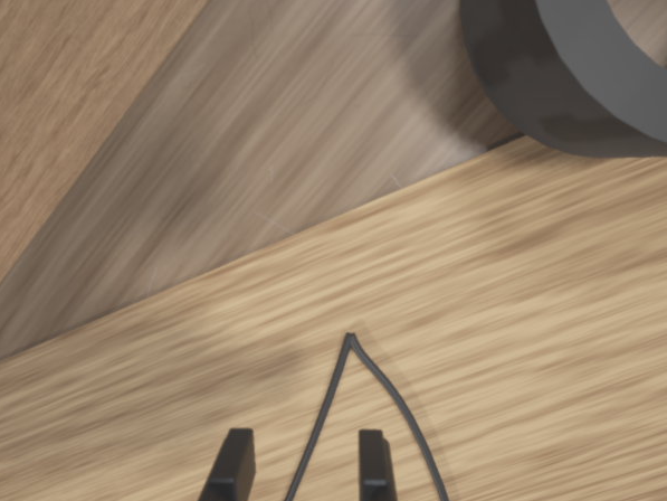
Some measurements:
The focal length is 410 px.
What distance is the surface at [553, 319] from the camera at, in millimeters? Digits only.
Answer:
146
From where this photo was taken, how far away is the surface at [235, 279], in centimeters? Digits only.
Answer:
14.8
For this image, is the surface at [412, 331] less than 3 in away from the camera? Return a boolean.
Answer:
false
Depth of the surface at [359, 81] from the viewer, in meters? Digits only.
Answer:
0.134
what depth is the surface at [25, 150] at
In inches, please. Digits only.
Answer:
35.0
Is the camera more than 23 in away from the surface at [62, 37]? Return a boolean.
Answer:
true
